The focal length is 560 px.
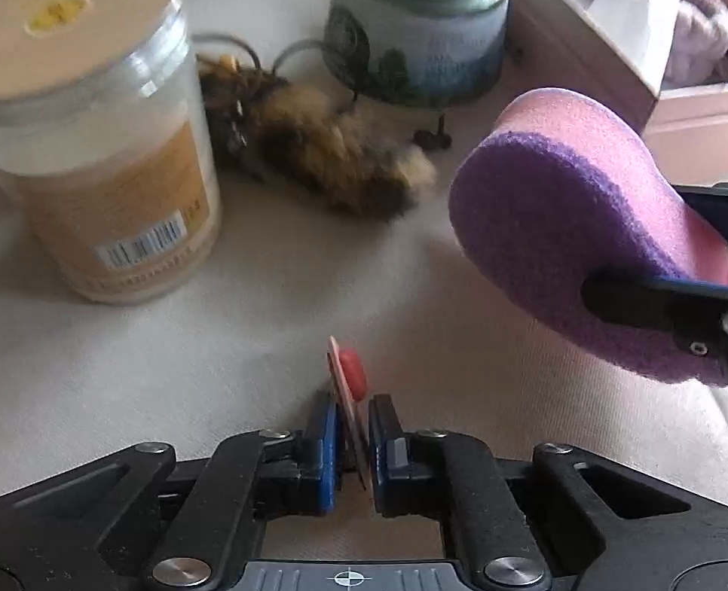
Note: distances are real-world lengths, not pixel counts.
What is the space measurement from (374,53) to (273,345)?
0.12 metres

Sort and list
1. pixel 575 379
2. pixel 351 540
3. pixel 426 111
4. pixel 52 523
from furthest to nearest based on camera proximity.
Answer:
1. pixel 426 111
2. pixel 575 379
3. pixel 351 540
4. pixel 52 523

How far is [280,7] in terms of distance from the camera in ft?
0.95

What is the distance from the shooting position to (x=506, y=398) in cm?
18.7

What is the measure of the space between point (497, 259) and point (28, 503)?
0.466 ft

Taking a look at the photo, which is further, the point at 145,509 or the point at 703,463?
the point at 703,463

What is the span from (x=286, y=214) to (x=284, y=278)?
0.03m

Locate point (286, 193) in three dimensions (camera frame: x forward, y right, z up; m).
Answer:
(0.223, -0.031, 0.041)

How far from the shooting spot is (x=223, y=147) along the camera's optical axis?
20.7cm

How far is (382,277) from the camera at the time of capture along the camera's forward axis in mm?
207

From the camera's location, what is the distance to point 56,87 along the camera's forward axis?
11.1 cm

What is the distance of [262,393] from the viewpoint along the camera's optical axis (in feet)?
0.59

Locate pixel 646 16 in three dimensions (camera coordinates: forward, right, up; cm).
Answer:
(23.7, 14.6, 14.1)

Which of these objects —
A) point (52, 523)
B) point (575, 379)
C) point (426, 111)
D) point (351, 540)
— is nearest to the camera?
point (52, 523)

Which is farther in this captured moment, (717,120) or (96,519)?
(717,120)

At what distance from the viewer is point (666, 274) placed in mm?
137

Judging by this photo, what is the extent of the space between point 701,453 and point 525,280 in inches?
4.00

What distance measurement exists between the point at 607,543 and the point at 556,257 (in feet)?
0.34

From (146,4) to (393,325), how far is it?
0.428 ft

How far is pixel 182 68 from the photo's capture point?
13.8 centimetres

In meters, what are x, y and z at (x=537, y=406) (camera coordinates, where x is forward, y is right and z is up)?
(0.186, 0.060, -0.038)

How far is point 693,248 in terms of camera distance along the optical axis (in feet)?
0.47

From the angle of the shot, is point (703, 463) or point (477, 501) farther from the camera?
point (703, 463)
